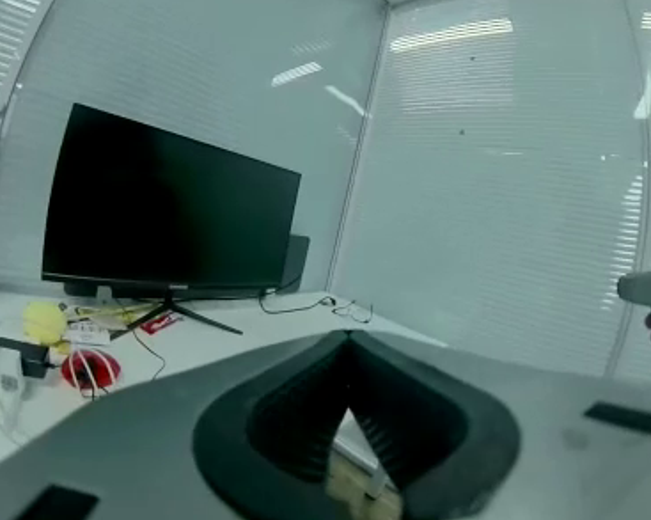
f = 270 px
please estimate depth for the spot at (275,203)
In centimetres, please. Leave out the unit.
76.3
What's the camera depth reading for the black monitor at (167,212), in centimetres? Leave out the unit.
56.7
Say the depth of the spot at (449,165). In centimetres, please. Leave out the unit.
93.2
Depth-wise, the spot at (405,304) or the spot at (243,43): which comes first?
spot at (243,43)
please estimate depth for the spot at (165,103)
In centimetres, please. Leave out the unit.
60.5
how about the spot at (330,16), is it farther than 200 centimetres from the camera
No.
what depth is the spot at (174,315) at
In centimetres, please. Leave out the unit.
68.6
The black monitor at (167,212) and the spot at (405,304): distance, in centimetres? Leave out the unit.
89.4
